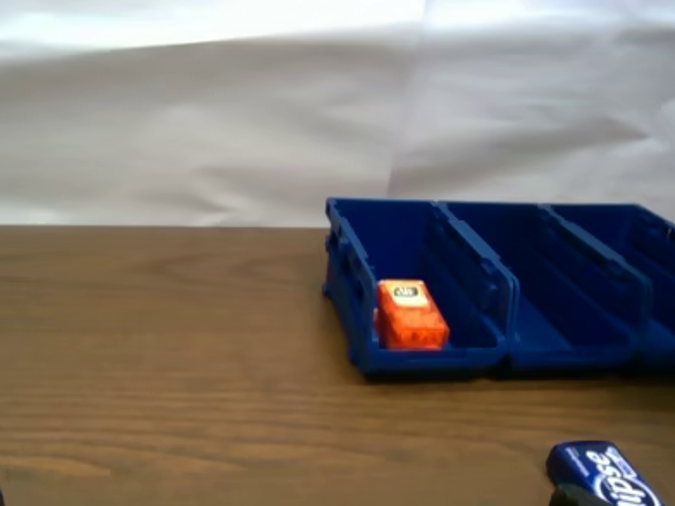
<question>Quick one: the blue pack or the orange candy, which is farther out from the camera?
a. the blue pack
b. the orange candy</question>
<answer>b.</answer>
<question>I'm curious how wide the orange candy is.
a. 45 millimeters
b. 24 millimeters
c. 7 millimeters
d. 13 millimeters</question>
<answer>a.</answer>
<question>Can you tell how far the tray is from the camera?
a. 1648 millimeters
b. 194 millimeters
c. 396 millimeters
d. 808 millimeters</question>
<answer>c.</answer>
<question>how far between the blue pack seen at (x=620, y=491) and the orange candy seen at (x=410, y=315)
a. 162 millimeters
b. 104 millimeters</question>
<answer>a.</answer>
